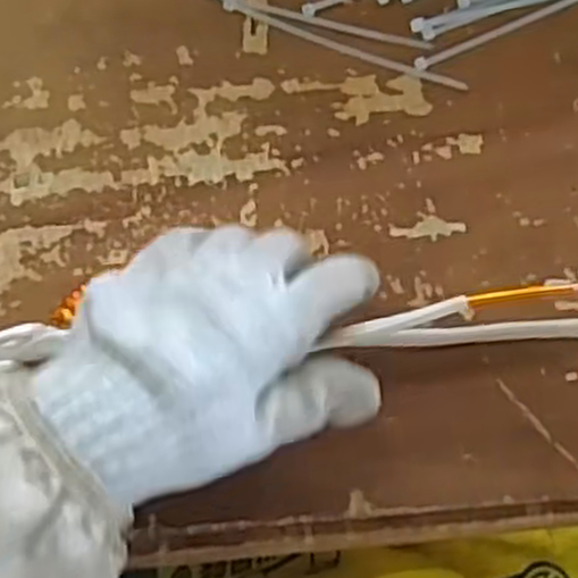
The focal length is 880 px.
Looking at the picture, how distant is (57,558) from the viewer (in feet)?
1.049

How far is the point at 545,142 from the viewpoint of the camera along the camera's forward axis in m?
0.477

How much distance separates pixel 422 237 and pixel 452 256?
18 mm

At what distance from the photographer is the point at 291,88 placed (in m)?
0.489

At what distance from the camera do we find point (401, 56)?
48.8 cm

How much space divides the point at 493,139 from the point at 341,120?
85 millimetres

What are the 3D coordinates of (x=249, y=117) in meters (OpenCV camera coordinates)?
(-0.022, -0.096, 0.486)

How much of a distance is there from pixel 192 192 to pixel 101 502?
0.643 feet

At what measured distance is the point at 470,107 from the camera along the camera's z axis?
483mm

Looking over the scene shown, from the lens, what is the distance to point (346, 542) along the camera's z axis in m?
0.457

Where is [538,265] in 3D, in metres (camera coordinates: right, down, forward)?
(0.132, -0.013, 0.462)

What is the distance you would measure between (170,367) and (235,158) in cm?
17.6

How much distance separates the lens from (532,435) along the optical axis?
1.455 ft

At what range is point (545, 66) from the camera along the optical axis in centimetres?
48.6

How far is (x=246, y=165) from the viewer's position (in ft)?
1.575

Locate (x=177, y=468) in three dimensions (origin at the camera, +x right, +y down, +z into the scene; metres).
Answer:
(-0.040, 0.064, 0.347)

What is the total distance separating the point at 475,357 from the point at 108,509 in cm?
19.9

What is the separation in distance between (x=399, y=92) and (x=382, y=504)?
0.709 feet
